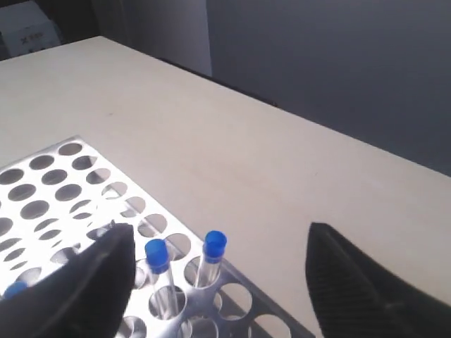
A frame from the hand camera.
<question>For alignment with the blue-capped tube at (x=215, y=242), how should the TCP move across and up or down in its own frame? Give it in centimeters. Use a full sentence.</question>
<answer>To line the gripper up with the blue-capped tube at (x=215, y=242) in its own frame, it should move 0.4 cm left and 3.5 cm down.</answer>
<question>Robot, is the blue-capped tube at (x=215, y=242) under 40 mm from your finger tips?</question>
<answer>nope</answer>
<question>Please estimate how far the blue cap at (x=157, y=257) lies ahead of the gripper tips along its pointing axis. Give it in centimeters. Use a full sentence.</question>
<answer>Depth-wise, along the approach, the blue cap at (x=157, y=257) lies in front of the fingers by 5.0 cm.</answer>
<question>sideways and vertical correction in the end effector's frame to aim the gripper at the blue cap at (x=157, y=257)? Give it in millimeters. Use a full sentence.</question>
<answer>Aligning the claw with the blue cap at (x=157, y=257) in the gripper's own frame takes 34 mm left and 41 mm down.</answer>
